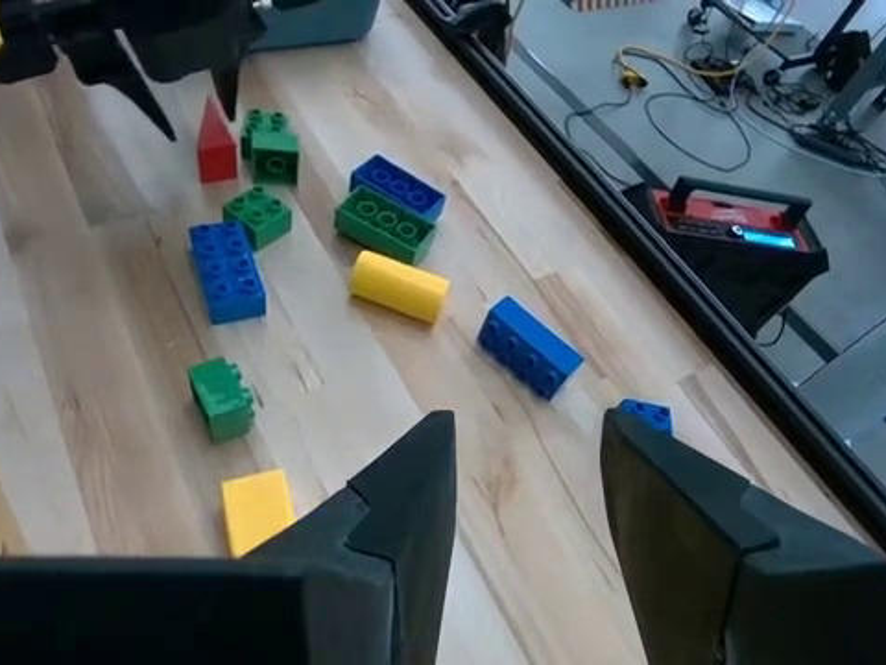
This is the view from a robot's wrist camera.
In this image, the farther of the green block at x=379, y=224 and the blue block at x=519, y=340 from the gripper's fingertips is the green block.
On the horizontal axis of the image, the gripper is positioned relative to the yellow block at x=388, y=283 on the right.
